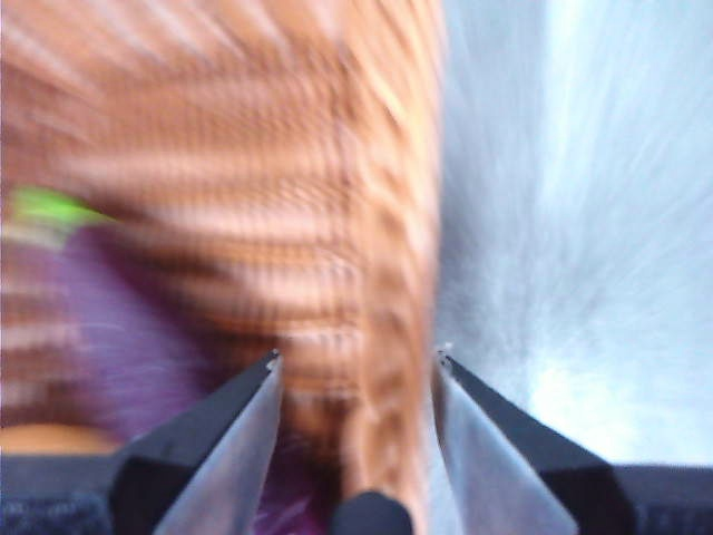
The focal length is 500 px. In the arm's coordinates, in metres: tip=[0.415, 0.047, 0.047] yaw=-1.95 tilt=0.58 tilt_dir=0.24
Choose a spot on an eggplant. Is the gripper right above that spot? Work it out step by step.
Eggplant: at (99, 333)
Going straight down, the gripper lands at: (372, 361)
Offset right in the picture ~ -0.087 m
Offset up in the picture ~ 0.005 m
Picture right, in the arm's axes = (cos(yaw), sin(yaw)) = (cos(-1.95), sin(-1.95)) = (-0.370, -0.929)
Picture up, in the arm's axes = (-sin(yaw), cos(yaw)) = (0.929, -0.370)
Move = offset right * picture right + offset up * picture up = -0.087 * (-0.370, -0.929) + 0.005 * (0.929, -0.370) = (0.037, 0.079) m
Goal = tip + move = (0.415, 0.047) + (0.037, 0.079) = (0.452, 0.126) m
Distance to move = sqrt(0.037**2 + 0.079**2) = 0.087 m
Lined up (within 0.02 m)? 0.087 >= 0.02, so no
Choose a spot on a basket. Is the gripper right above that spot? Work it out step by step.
Basket: at (335, 201)
Going straight down, the gripper lands at: (372, 361)
Offset right in the picture ~ -0.020 m
Offset up in the picture ~ 0.051 m
Picture right, in the arm's axes = (cos(yaw), sin(yaw)) = (cos(-1.95), sin(-1.95)) = (-0.370, -0.929)
Picture up, in the arm's axes = (-sin(yaw), cos(yaw)) = (0.929, -0.370)
Move = offset right * picture right + offset up * picture up = -0.020 * (-0.370, -0.929) + 0.051 * (0.929, -0.370) = (0.055, 0.000) m
Goal = tip + move = (0.415, 0.047) + (0.055, 0.000) = (0.470, 0.047) m
Distance to move = sqrt(0.055**2 + 0.000**2) = 0.055 m
Lined up (within 0.02 m)? 0.055 >= 0.02, so no
